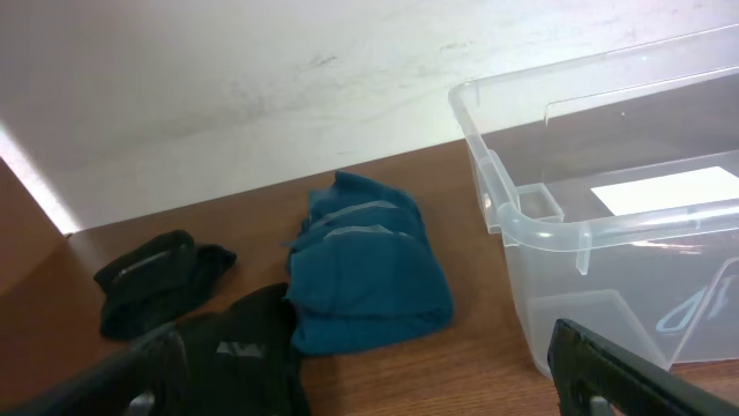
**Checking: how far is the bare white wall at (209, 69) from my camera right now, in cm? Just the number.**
55.6

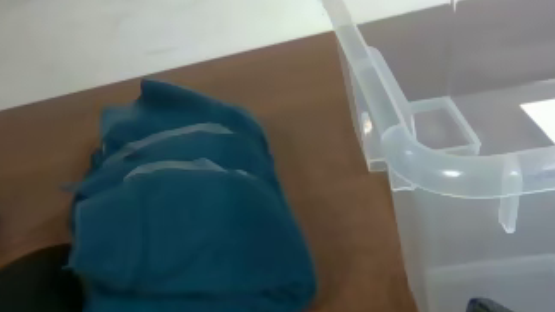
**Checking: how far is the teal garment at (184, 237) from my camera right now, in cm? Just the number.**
27.5

